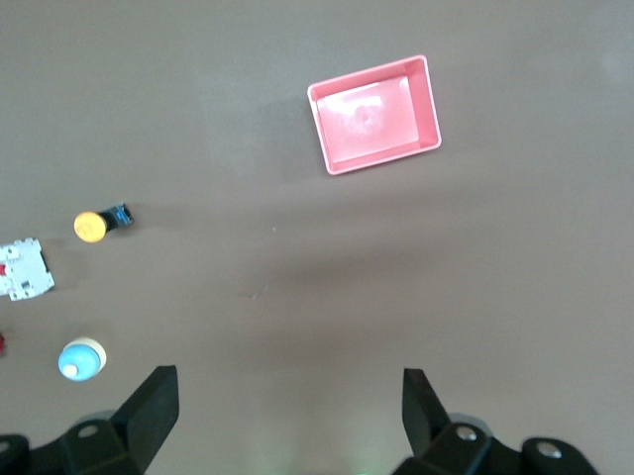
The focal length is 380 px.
How far is the yellow button from where the picture was taken?
a) 27.5 cm
b) 8.9 cm
c) 48.3 cm
d) 15.6 cm
c
fingertips—the pink bin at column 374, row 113 distance?
a) 73.8 cm
b) 43.8 cm
b
Do we move right or left to line up with the yellow button?
a) left
b) right
a
The yellow button: how far above or below the gripper axis, as the wrist camera sees it?
a) down by 3.6 cm
b) up by 3.6 cm
b
